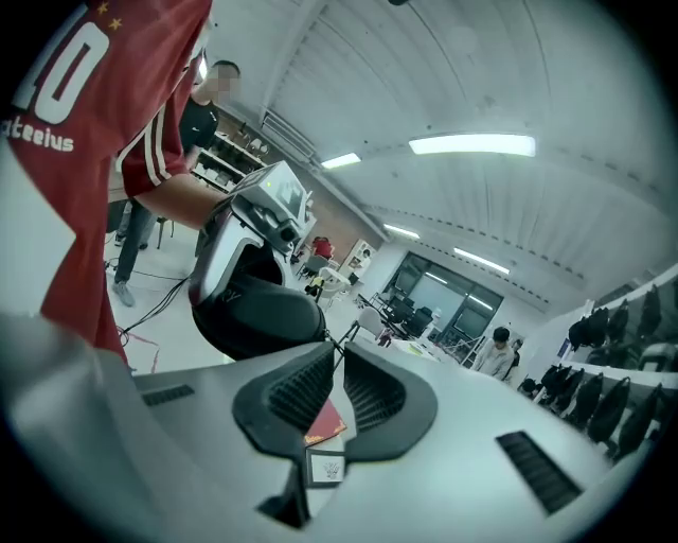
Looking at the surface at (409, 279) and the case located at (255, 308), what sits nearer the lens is the case located at (255, 308).
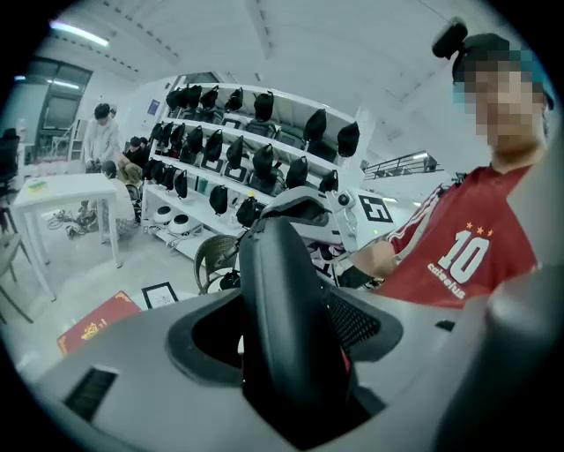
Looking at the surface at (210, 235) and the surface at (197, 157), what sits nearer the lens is the surface at (197, 157).
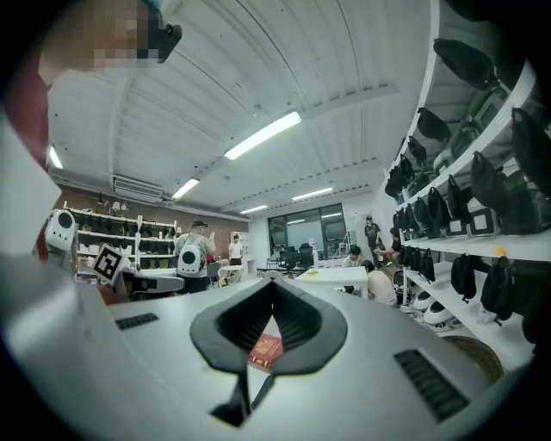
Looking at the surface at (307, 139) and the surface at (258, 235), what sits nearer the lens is the surface at (307, 139).
